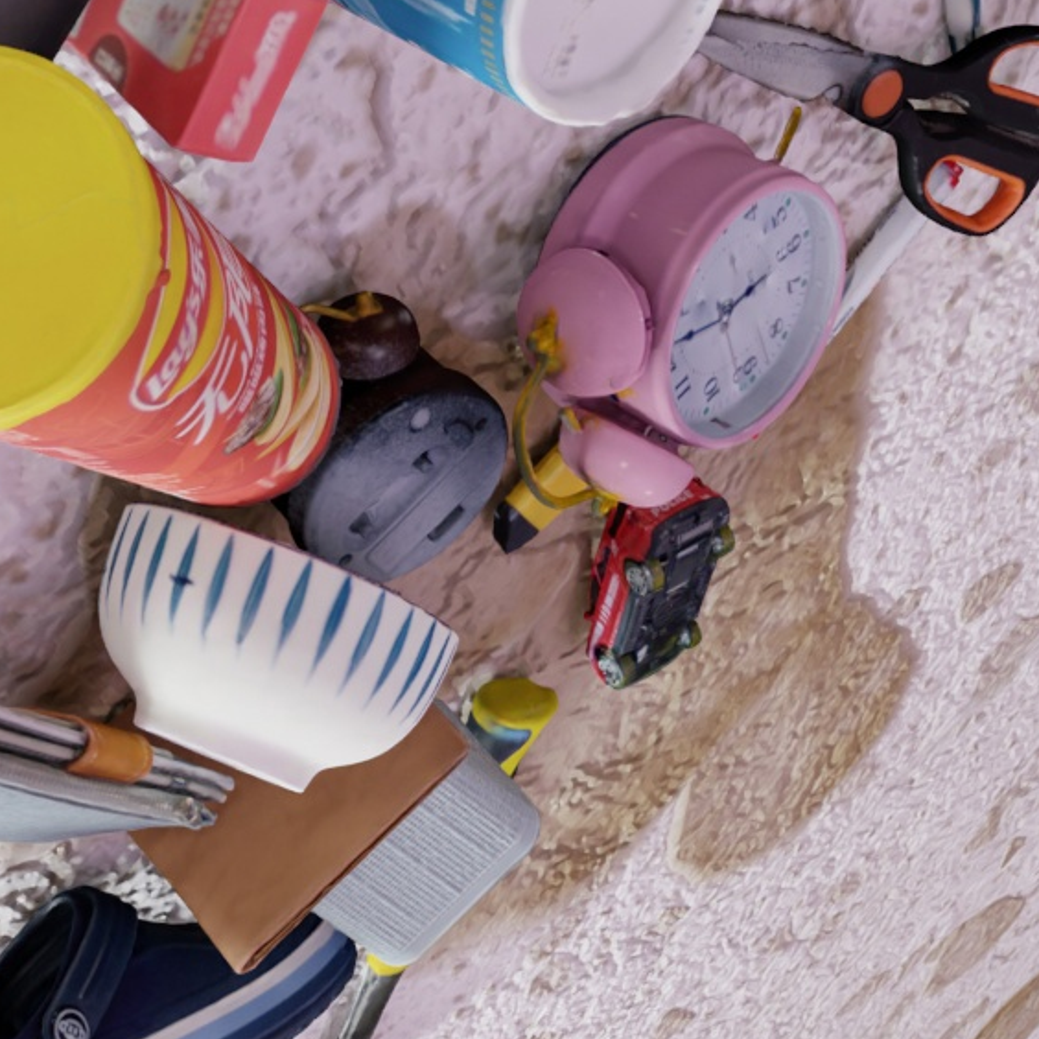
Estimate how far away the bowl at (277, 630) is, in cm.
54.1
